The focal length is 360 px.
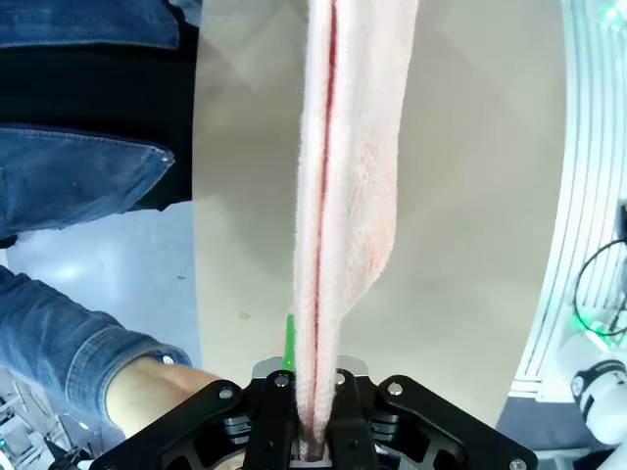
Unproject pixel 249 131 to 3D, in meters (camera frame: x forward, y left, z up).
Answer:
(0.542, 0.100, 0.172)

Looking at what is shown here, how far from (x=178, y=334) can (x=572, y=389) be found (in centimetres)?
183.7

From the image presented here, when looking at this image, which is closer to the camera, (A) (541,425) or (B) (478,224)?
(B) (478,224)

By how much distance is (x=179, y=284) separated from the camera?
1.75 metres

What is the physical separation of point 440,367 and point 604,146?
0.53 m

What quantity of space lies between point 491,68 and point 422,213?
242 millimetres

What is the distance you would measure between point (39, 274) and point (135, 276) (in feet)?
3.79

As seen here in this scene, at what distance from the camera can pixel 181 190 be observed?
64.9cm

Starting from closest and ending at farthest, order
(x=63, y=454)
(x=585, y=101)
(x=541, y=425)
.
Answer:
(x=585, y=101) → (x=541, y=425) → (x=63, y=454)

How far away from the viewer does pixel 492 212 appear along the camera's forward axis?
18.60 inches

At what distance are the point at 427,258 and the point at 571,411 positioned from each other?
1.85m

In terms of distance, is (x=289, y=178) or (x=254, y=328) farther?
(x=254, y=328)

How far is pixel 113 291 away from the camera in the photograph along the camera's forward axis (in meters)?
1.92

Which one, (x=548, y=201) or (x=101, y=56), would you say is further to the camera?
(x=548, y=201)

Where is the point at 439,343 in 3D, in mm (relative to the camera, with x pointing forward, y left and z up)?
(540, -207, -168)

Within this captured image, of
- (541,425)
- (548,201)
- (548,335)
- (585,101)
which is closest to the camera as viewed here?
(548,201)

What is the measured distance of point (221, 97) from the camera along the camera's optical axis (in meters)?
0.54

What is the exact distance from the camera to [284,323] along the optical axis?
0.60m

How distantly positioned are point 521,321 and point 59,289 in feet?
8.94

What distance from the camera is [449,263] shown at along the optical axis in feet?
1.67

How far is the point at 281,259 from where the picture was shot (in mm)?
578

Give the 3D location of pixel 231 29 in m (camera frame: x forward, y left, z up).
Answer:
(0.508, 0.134, 0.348)

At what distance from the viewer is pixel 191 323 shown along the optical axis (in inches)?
70.45
